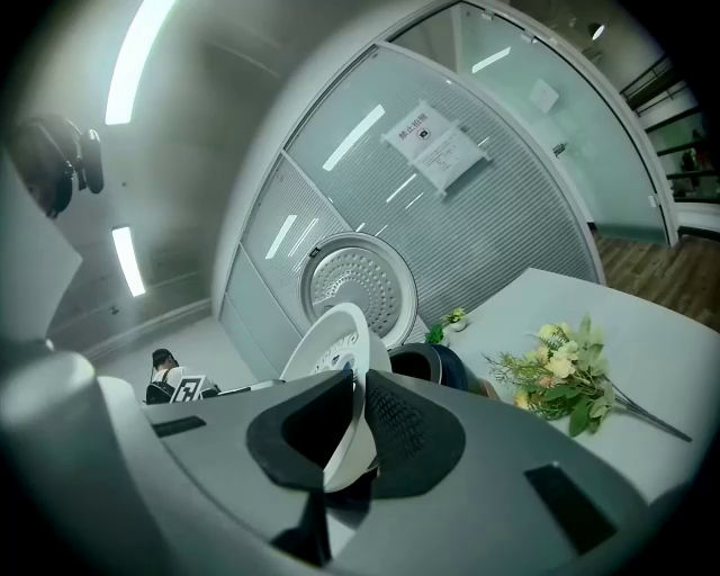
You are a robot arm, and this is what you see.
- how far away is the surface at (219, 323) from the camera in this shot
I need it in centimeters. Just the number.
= 276.7
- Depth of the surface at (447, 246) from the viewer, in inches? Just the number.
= 33.0
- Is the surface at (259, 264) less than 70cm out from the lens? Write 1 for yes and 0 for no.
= 0
